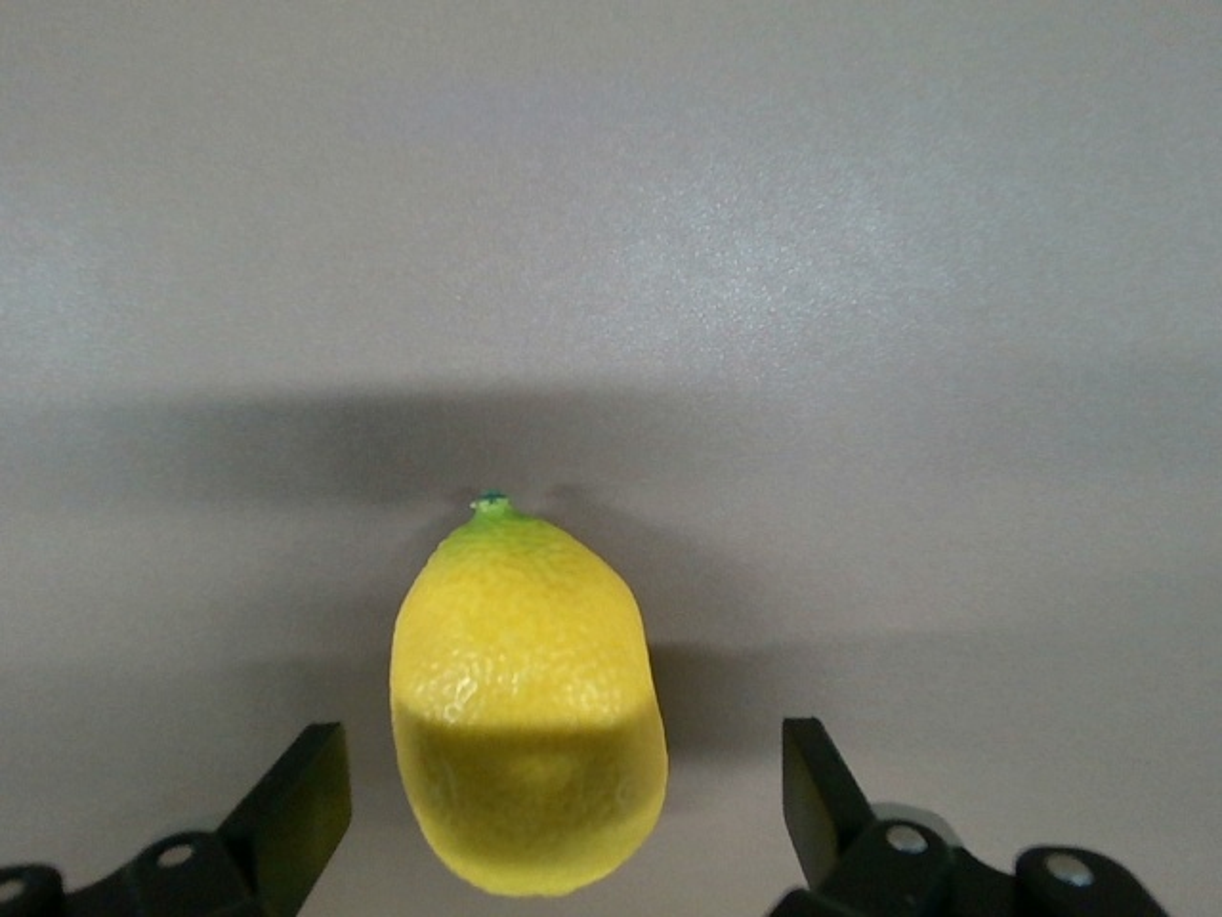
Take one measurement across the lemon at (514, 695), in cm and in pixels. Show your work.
Real span ≈ 5.8 cm
Endpoints: (392, 720), (650, 669)
Span in pixels = √((650 - 392)² + (720 - 669)²) = 263 px
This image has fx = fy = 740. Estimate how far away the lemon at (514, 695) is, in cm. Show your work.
Distance from the camera = focal length · real span / span in pixels = 740 · 5.8 / 263 = 16.3 cm
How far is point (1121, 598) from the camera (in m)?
0.203
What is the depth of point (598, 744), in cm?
15.1
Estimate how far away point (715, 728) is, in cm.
20.8
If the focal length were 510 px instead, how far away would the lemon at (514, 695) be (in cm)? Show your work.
Distance from the camera = focal length · real span / span in pixels = 510 · 5.8 / 263 = 11.2 cm
